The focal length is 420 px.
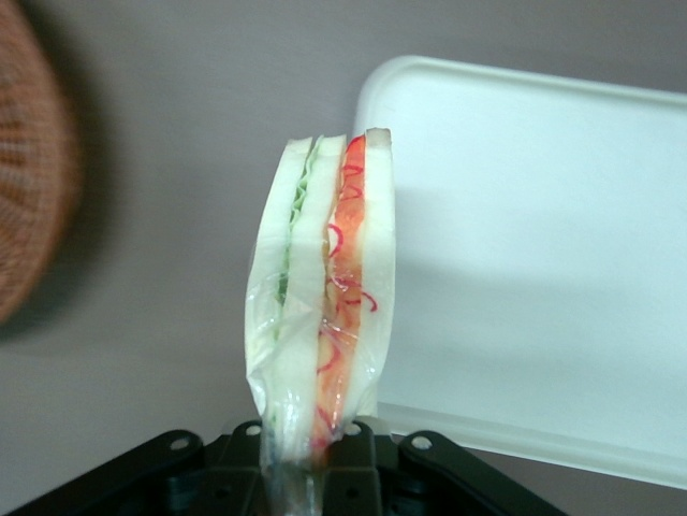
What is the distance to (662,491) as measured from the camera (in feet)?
1.040

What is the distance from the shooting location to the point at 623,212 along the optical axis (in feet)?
0.927

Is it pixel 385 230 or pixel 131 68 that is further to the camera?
pixel 131 68

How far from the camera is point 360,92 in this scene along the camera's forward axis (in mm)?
285

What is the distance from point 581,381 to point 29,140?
435 mm

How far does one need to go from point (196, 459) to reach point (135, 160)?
26.3 cm

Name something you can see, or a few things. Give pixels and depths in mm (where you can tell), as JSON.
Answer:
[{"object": "sandwich", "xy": [322, 290], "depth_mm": 125}, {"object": "cream tray", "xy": [537, 258], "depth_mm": 293}, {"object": "blurred reddish-brown basket", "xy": [33, 182]}]

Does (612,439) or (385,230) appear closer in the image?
(385,230)

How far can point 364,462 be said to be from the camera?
10.1cm

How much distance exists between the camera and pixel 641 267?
28.8 centimetres

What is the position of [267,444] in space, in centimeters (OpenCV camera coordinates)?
(-2.1, 4.9, 11.2)

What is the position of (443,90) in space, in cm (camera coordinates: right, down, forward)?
(6.5, -11.6, 27.8)

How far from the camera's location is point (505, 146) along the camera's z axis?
0.924 feet

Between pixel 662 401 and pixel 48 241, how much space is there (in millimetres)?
438

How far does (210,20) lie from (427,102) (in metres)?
0.160

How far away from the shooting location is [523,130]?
0.279 metres

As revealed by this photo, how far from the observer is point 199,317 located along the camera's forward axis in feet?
1.071
